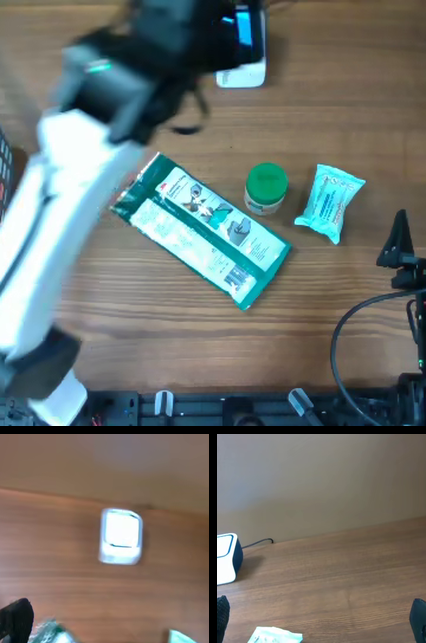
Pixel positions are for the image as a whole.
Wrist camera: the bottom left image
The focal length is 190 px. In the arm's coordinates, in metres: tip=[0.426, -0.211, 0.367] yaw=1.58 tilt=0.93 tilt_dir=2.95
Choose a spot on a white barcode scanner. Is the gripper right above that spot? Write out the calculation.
White barcode scanner: at (121, 535)
Going straight down, the gripper lands at: (87, 626)
Error right in the picture ≈ 0.057 m
Error up in the picture ≈ 0.201 m
Picture right, in the arm's axes = (cos(yaw), sin(yaw)) = (cos(1.58), sin(1.58)) = (-0.009, 1.000)
Picture up, in the arm's axes = (-sin(yaw), cos(yaw)) = (-1.000, -0.009)
Move = error right · picture right + error up · picture up = 0.057 · (-0.009, 1.000) + 0.201 · (-1.000, -0.009) = (-0.202, 0.055) m
New position = tip + move = (0.426, -0.211) + (-0.202, 0.055) = (0.224, -0.156) m
Length of the move = √((-0.202)² + 0.055²) = 0.209 m
Lined up (within 0.02 m)? 0.209 ≥ 0.02, so no
